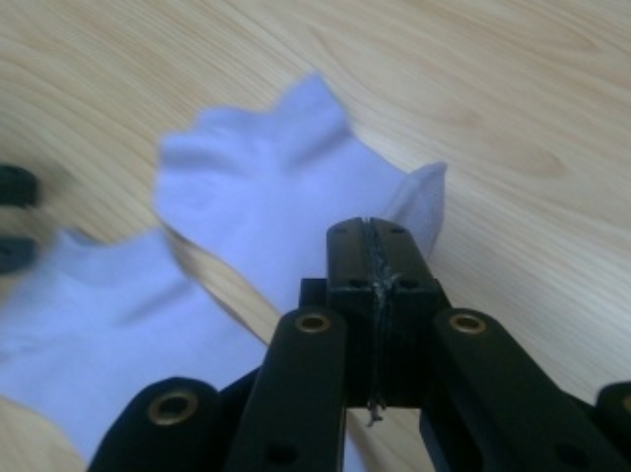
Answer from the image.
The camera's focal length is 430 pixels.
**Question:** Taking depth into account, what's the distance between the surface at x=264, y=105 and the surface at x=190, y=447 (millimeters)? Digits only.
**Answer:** 188

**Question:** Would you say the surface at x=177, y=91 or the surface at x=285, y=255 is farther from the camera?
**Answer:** surface at x=177, y=91

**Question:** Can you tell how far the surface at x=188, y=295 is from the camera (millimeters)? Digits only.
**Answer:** 184

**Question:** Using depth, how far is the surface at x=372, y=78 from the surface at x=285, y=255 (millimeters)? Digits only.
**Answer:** 98

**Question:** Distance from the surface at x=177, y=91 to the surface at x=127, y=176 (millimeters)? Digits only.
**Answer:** 52

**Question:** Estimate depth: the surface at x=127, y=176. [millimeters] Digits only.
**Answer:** 214

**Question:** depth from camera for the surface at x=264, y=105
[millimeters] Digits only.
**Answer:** 215

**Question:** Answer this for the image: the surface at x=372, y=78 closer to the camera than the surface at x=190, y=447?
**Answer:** no

